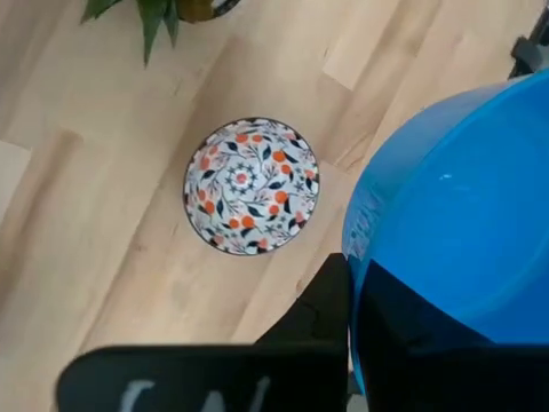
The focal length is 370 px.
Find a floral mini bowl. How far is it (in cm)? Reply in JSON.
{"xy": [252, 176], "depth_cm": 36.3}
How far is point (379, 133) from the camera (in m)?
0.427
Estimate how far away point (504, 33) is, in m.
0.472
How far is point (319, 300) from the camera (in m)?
0.075
